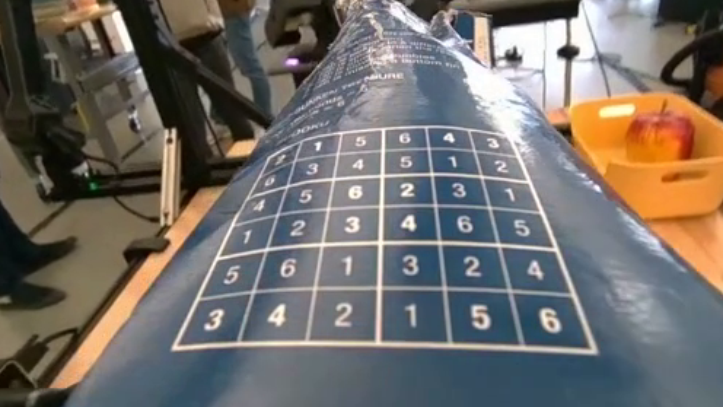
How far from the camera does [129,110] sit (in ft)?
10.721

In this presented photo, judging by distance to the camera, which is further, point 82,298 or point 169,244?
point 82,298

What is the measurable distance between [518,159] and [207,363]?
6.0 centimetres

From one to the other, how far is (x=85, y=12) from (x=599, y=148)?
9.488ft

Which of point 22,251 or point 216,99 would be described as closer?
point 216,99

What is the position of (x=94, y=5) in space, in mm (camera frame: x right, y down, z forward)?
(-1574, -1167, 2788)

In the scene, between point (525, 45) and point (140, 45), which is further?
point (525, 45)

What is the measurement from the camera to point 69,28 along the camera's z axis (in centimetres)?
246.8

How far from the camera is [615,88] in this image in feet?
9.739

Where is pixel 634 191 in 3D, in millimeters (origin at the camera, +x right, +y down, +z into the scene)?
(301, -13, 513)

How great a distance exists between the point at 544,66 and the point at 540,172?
12.085 feet

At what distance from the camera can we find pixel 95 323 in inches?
20.84

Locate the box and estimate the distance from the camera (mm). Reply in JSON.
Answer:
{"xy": [665, 199], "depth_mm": 511}

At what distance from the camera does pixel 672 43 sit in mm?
3460

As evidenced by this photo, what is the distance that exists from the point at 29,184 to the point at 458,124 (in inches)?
136.66

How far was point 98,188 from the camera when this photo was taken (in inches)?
32.03

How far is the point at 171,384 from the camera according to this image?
0.183ft

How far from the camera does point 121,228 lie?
2.419m
